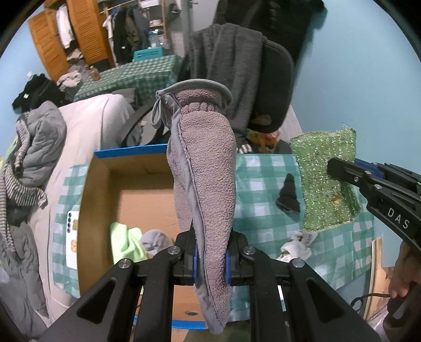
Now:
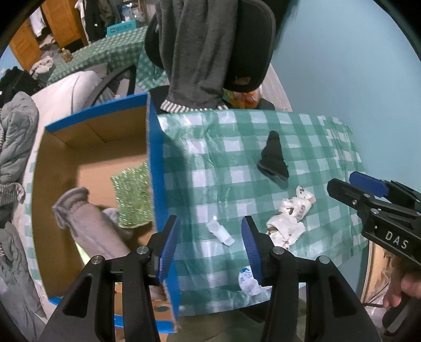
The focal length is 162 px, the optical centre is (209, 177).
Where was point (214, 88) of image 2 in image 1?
[239, 128]
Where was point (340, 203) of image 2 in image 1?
[343, 232]
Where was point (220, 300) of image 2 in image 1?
[238, 310]
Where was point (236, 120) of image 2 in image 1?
[260, 164]
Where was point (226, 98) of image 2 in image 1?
[248, 137]
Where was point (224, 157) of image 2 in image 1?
[249, 195]
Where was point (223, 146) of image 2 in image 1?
[249, 186]
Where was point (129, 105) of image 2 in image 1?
hidden
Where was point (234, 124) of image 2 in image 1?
[259, 167]
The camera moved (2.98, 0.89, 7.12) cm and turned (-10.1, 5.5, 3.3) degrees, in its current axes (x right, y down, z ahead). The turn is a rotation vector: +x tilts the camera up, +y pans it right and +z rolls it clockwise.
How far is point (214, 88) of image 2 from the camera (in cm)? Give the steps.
Match in image 1: (239, 128)
Lens distortion: too large to triangulate
Depth ≈ 50.5 cm
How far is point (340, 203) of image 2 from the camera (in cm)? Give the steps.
Match in image 1: (343, 232)
Lens distortion: too large to triangulate
Depth ≈ 28.1 cm
